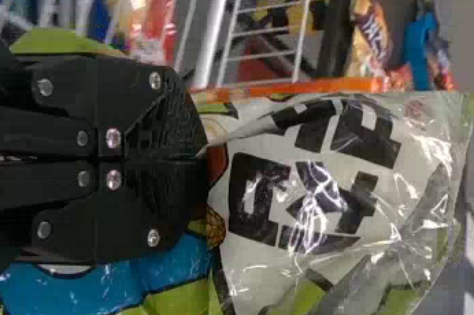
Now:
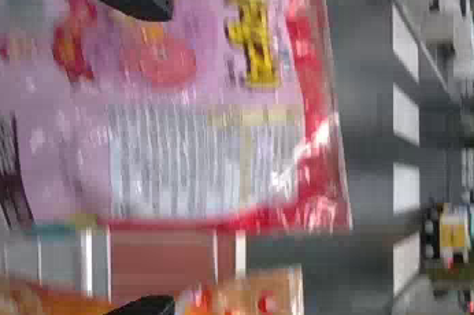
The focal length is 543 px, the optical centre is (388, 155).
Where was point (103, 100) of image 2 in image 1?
out of view
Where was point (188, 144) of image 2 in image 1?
out of view
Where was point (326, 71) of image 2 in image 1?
out of view
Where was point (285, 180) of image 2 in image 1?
out of view
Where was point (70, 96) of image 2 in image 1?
out of view
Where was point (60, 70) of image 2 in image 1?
out of view
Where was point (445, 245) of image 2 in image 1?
out of view
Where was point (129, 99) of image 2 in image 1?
out of view
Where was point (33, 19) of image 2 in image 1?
out of view
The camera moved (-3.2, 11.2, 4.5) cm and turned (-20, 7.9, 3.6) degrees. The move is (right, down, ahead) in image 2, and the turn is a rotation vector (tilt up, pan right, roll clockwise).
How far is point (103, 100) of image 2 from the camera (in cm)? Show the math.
Same point in image 1: out of view, so can't triangulate
Estimated depth ≈ 24.1 cm
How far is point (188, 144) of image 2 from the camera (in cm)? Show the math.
Same point in image 1: out of view, so can't triangulate
Estimated depth ≈ 26.0 cm
